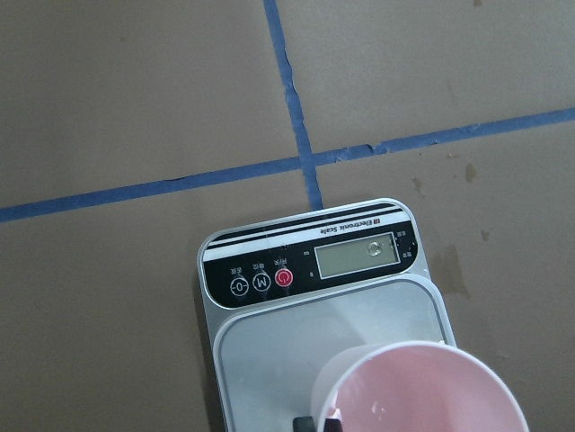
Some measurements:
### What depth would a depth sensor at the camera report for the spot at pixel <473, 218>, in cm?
The depth of the spot at pixel <473, 218> is 30.9 cm.

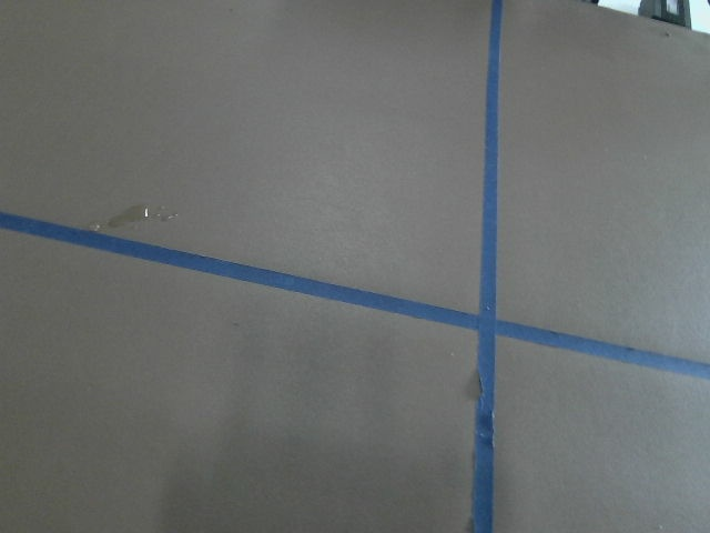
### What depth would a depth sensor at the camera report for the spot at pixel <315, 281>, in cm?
The depth of the spot at pixel <315, 281> is 30.2 cm.

